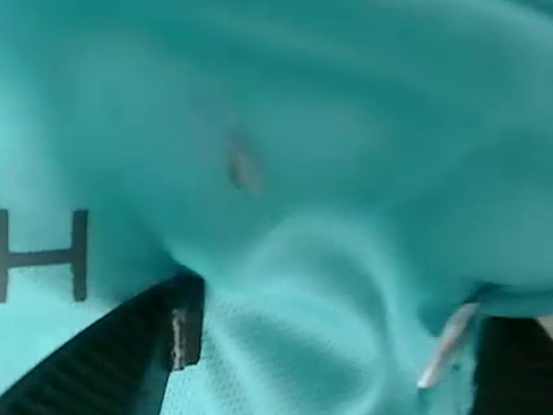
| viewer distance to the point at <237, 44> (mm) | 106 |
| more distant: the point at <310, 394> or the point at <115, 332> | point at <310, 394> |
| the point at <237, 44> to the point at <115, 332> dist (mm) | 56 |
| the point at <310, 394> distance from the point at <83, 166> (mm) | 67 |
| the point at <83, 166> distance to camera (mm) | 114 |
